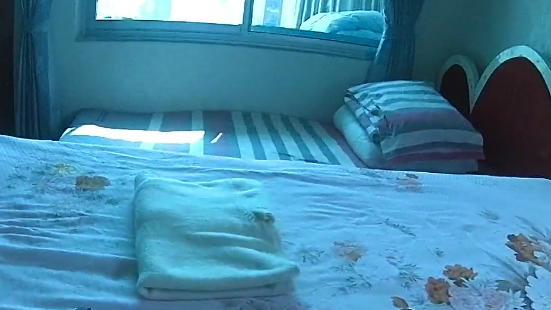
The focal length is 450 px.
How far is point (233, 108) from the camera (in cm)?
236.4
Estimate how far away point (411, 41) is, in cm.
221.1
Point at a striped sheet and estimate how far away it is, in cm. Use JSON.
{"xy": [246, 133], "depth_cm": 204.9}
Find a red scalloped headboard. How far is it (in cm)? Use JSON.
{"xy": [537, 116], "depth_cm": 156.2}
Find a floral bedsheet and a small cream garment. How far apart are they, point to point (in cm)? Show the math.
Floral bedsheet: at (8, 270), depth: about 49.1 cm
Small cream garment: at (207, 238), depth: about 58.9 cm
Difference in the image plane: about 24.5 cm
Depth difference = 58.9 - 49.1 = 9.8 cm
Total distance = sqrt(difference in the image plane^2 + depth difference^2) = sqrt(24.5^2 + 9.8^2) = 26.4 cm
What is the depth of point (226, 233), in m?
0.620
